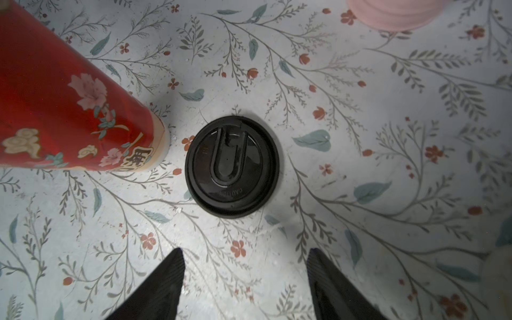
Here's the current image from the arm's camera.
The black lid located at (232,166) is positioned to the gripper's left.
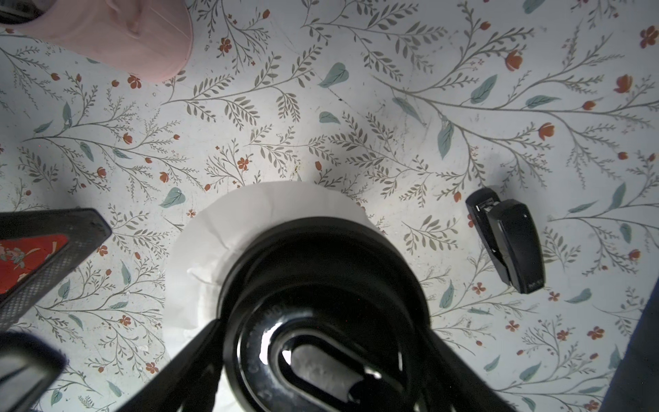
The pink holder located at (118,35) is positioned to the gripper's left.
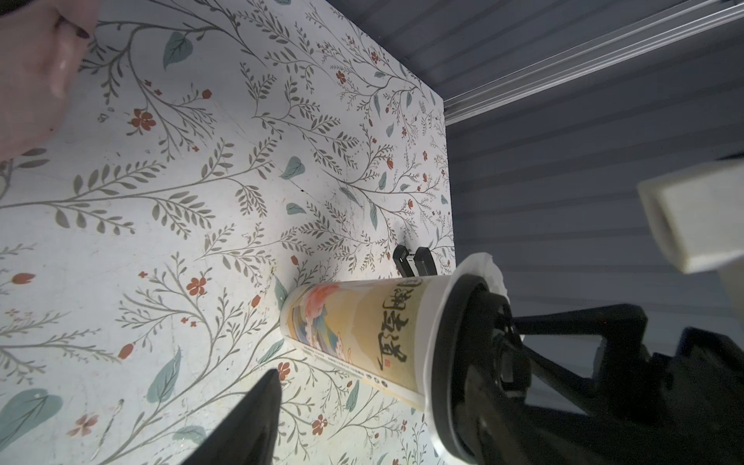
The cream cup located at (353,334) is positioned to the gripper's left.
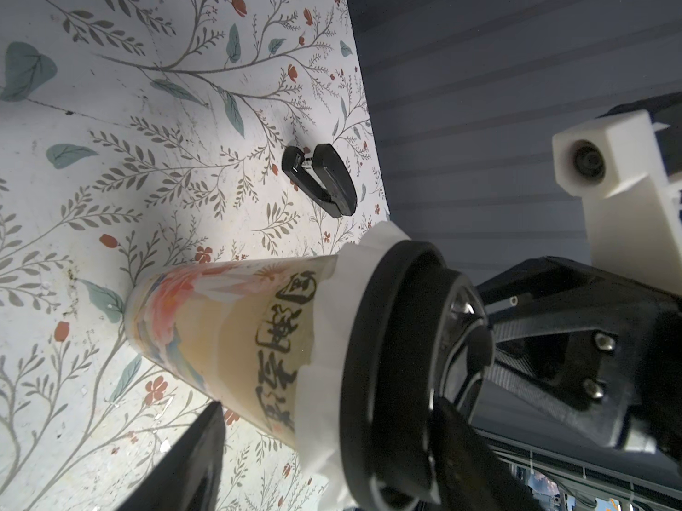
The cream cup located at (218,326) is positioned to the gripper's left.
